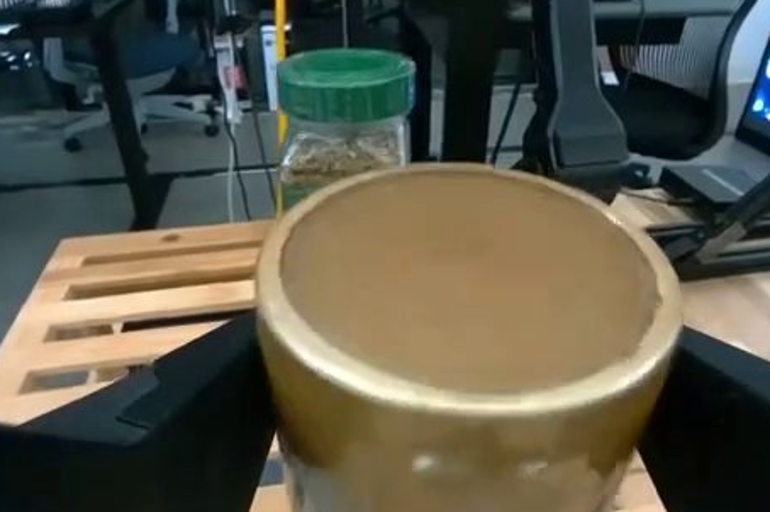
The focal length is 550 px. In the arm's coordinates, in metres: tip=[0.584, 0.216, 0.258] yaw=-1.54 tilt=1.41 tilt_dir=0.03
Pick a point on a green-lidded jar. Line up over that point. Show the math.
Green-lidded jar: pixel (345, 85)
Going straight down, the gripper lands at: (440, 331)
Error right in the image ~ -0.022 m
Error up in the image ~ 0.086 m
Image right, in the arm's axes = (cos(yaw), sin(yaw)) = (cos(-1.54), sin(-1.54)) = (0.031, -1.000)
Image up, in the arm's axes = (-sin(yaw), cos(yaw)) = (1.000, 0.031)
Move = error right * image right + error up * image up = -0.022 * (0.031, -1.000) + 0.086 * (1.000, 0.031) = (0.085, 0.025) m
New position = tip + move = (0.584, 0.216) + (0.085, 0.025) = (0.669, 0.241) m
Length of the move = sqrt(0.085**2 + 0.025**2) = 0.089 m
Lined up before the move (within 0.02 m)? 0.089 >= 0.02, so no
